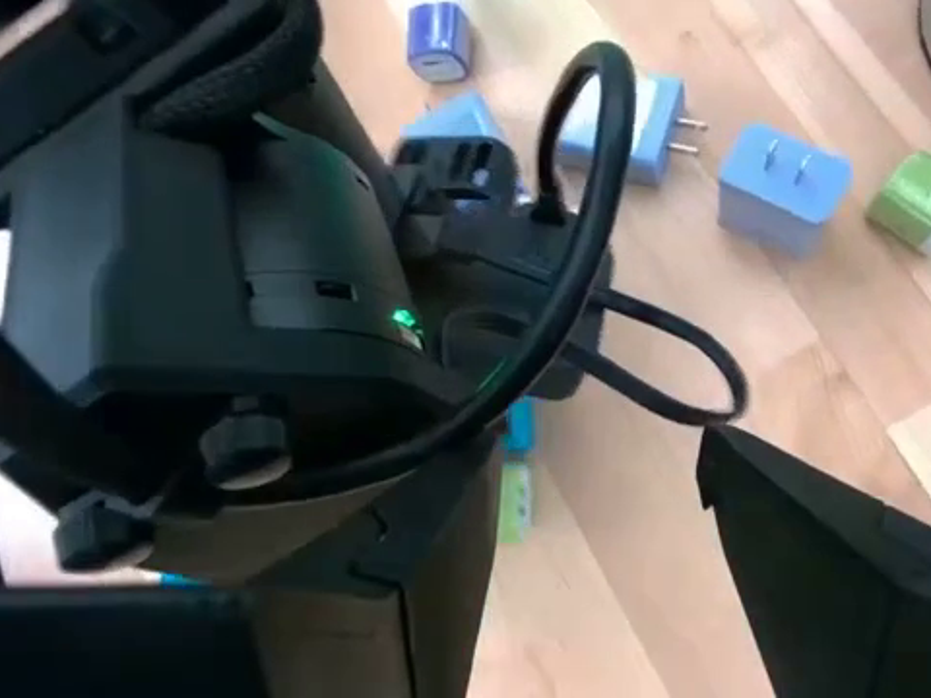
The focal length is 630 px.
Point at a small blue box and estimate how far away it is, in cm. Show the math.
Position in the image: (784, 183)
Edge pixels: (721, 167), (832, 212)
Size in the image = √((832 - 721)² + (212 - 167)²) = 120 px
Actual size ≈ 4.7 cm
Depth = focal length × actual size / size in the image = 630 × 4.7 / 120 = 24.7 cm
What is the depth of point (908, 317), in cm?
27.7
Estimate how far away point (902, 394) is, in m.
0.273
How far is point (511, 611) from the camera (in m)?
0.298
